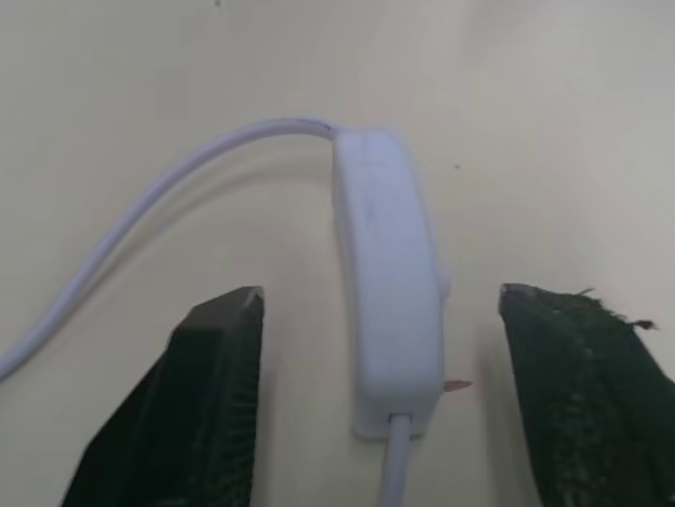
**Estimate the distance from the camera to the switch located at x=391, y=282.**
10.1 cm

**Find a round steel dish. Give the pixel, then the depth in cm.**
no round steel dish in view

